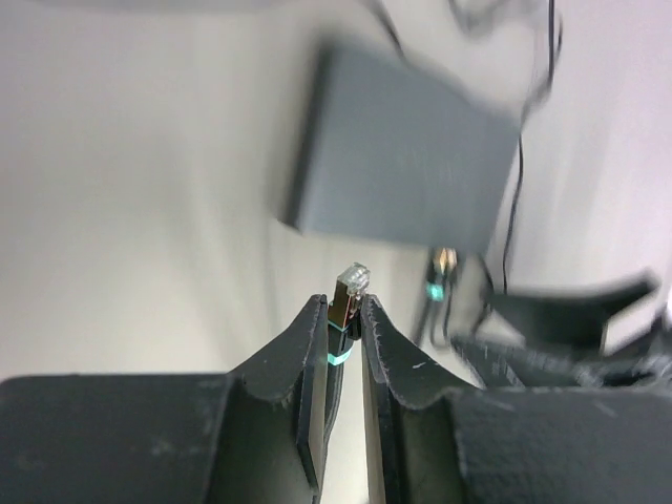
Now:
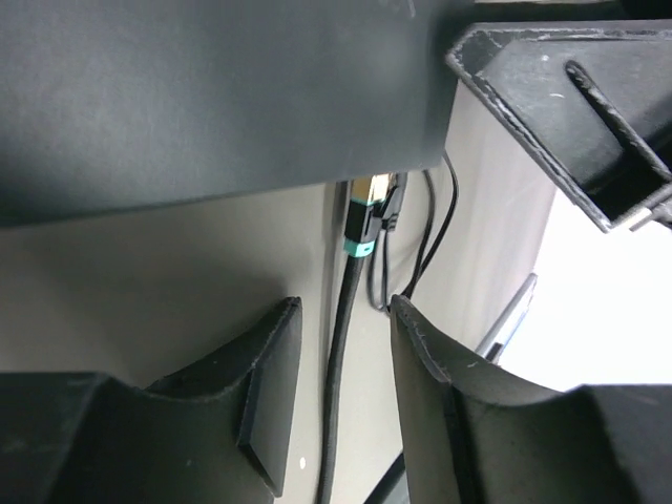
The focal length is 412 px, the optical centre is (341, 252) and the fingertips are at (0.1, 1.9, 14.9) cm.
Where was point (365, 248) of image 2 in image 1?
[437, 292]
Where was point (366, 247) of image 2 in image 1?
[438, 291]
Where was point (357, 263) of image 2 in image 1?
[432, 305]
